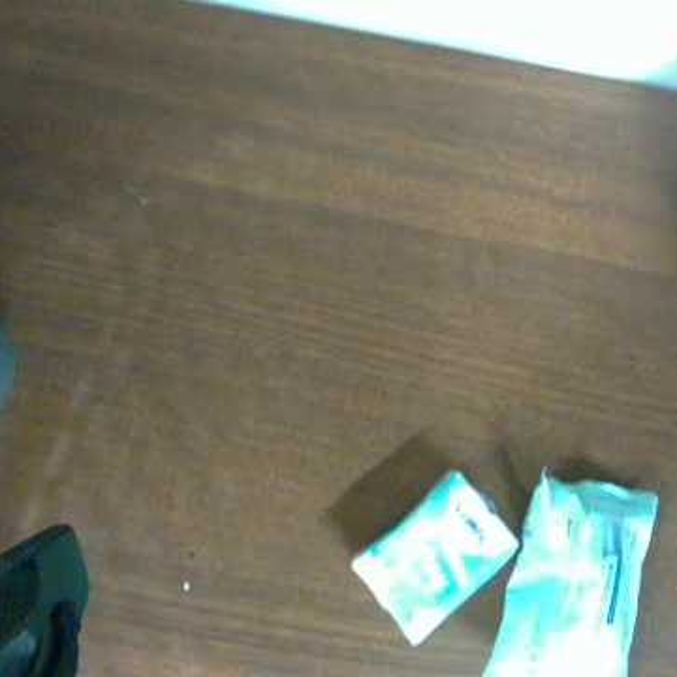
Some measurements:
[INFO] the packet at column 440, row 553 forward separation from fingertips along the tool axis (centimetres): 17
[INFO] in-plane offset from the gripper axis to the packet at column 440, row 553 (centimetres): right by 3, down by 17
